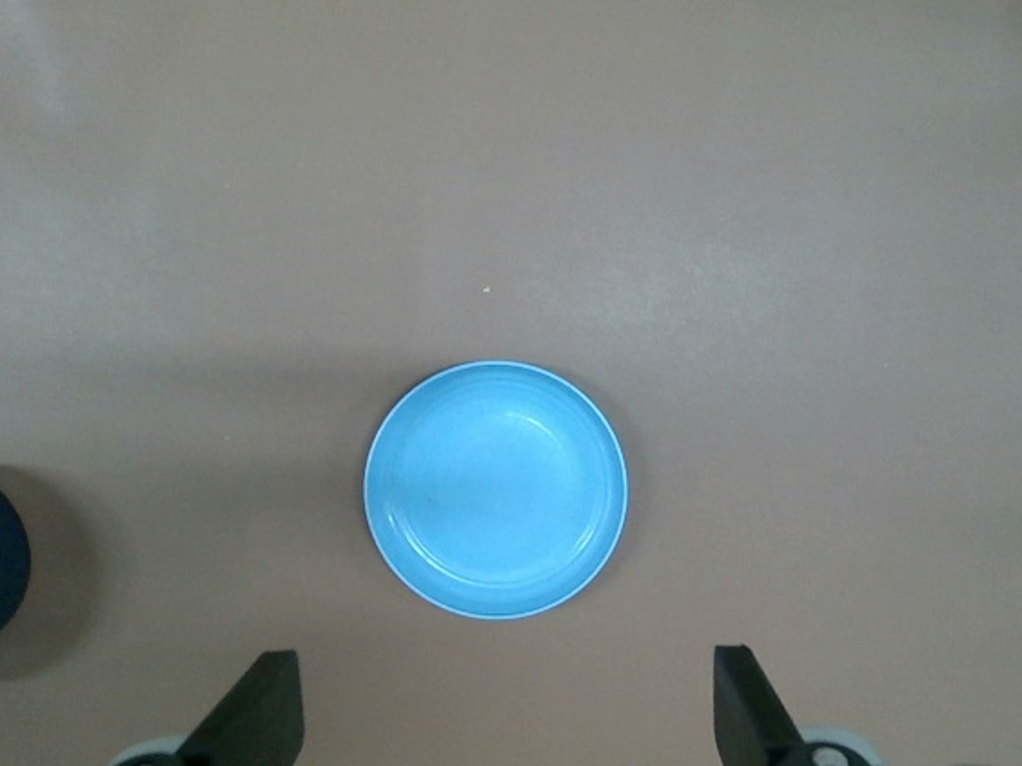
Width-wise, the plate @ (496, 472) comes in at 19.7 cm.
